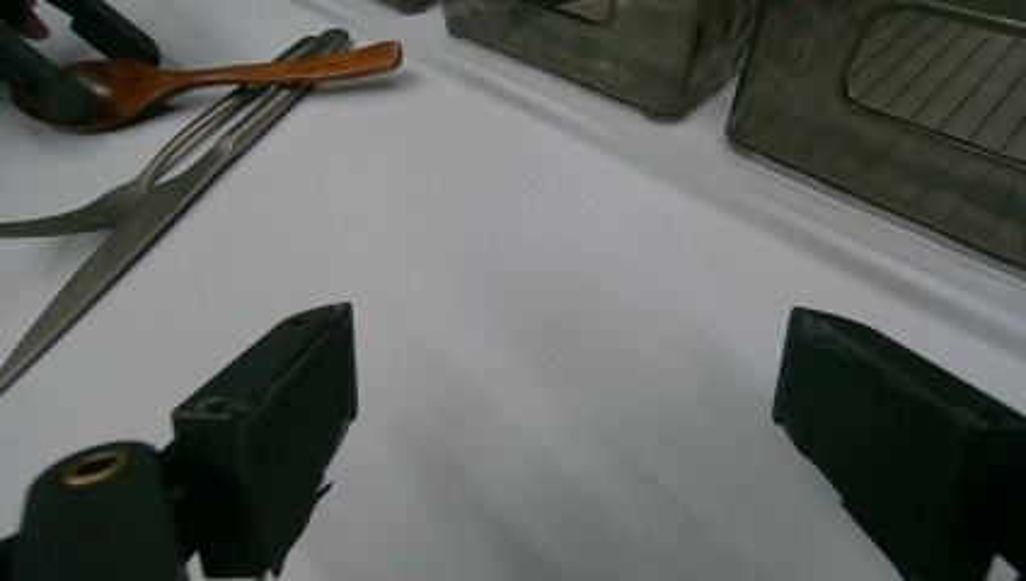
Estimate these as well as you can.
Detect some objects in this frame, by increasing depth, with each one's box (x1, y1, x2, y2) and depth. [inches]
1. gray transparent plastic bin: [443, 0, 757, 121], 7.9 in
2. metal knife: [0, 29, 351, 395], 8.1 in
3. metal fork: [0, 39, 312, 237], 8.1 in
4. gray transparent plastic bin: [728, 0, 1026, 276], 8.2 in

